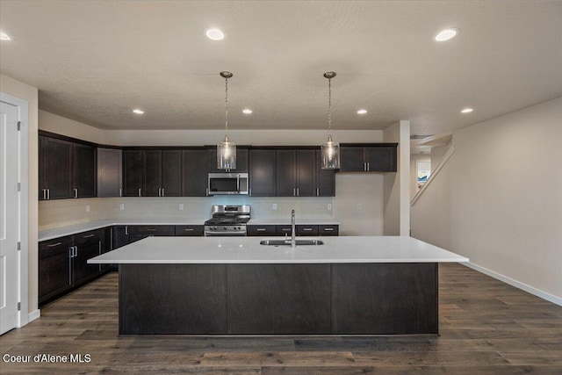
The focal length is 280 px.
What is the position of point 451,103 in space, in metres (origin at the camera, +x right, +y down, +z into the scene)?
(2.29, -1.13, 3.82)

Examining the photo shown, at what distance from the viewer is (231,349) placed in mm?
2604

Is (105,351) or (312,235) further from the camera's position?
(312,235)

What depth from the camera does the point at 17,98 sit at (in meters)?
3.01

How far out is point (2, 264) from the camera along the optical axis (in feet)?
9.44

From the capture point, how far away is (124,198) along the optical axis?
220 inches

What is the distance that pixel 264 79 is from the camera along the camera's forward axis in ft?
9.93

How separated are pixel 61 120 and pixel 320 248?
4.61 metres

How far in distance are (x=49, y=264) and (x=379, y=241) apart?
4.12 m

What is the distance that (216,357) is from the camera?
247cm

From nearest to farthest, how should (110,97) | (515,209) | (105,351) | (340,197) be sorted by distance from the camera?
(105,351), (110,97), (515,209), (340,197)

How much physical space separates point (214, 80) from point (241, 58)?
0.62 m

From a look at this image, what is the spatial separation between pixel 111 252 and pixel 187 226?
220cm

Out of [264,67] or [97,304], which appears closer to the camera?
[264,67]

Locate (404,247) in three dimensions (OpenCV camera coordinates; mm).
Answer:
(1305, 632, 3008)

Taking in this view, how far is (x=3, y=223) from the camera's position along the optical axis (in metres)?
2.88

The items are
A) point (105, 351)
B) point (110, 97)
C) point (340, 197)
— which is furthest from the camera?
point (340, 197)

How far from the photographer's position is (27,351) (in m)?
2.59

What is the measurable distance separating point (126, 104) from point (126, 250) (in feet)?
6.99

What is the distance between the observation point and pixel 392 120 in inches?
190

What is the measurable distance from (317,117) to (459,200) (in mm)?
3344

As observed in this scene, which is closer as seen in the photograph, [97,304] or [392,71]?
[392,71]

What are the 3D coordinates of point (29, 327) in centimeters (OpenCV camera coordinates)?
(-268, 149, 303)
